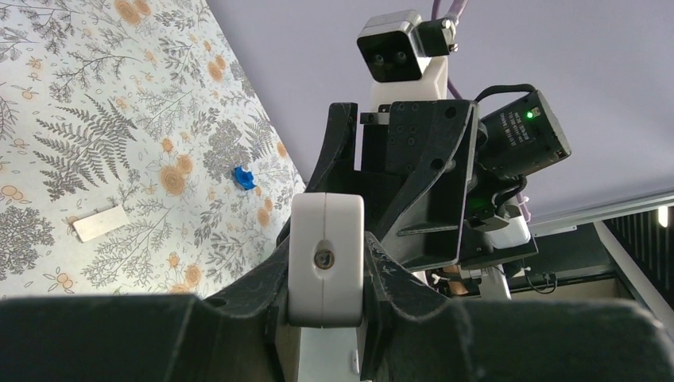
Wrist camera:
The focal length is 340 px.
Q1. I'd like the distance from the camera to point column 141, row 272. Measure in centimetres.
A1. 41.8 cm

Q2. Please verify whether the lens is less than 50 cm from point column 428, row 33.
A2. yep

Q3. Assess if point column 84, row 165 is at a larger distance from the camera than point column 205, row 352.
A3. yep

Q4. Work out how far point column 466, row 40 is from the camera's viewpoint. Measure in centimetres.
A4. 70.0 cm

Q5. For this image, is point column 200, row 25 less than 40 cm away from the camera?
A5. nope

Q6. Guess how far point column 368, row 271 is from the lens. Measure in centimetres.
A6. 10.1 cm

